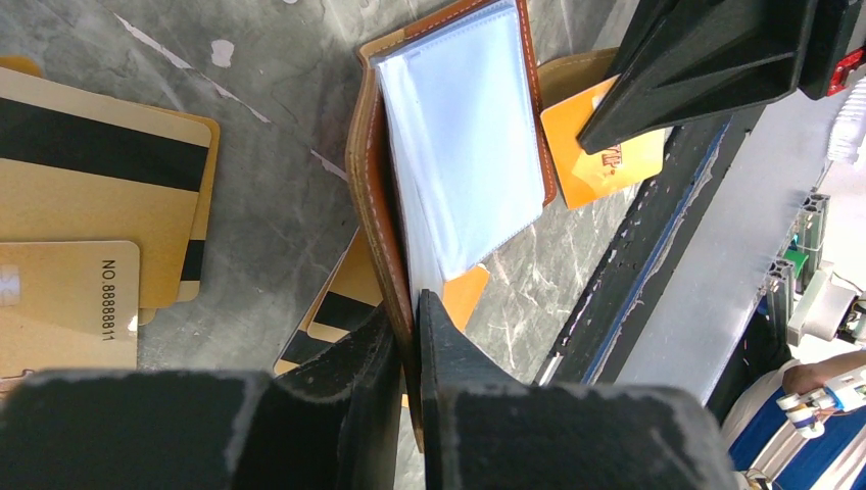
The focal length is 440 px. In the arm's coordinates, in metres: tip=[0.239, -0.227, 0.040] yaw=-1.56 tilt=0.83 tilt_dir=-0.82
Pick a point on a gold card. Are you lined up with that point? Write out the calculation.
Gold card: at (67, 280)
Spot straight below the gripper: (363, 268)
Offset right in the image: about -0.088 m
Offset up in the image: about 0.022 m (as if seen from straight overhead; perspective puts the point's pixel below the landing spot)
Image right, in the arm's axes = (cos(yaw), sin(yaw)) = (cos(-1.56), sin(-1.56)) = (0.011, -1.000)
Image up, in the arm's axes = (-sin(yaw), cos(yaw)) = (1.000, 0.011)
Move = offset right * image right + offset up * image up = -0.088 * (0.011, -1.000) + 0.022 * (1.000, 0.011) = (0.021, 0.088) m
New position = tip + move = (0.239, -0.227) + (0.021, 0.088) = (0.260, -0.139) m
Length of the move = sqrt(0.021^2 + 0.088^2) = 0.090 m
Lined up (within 0.02 m)? 0.090 >= 0.02, so no
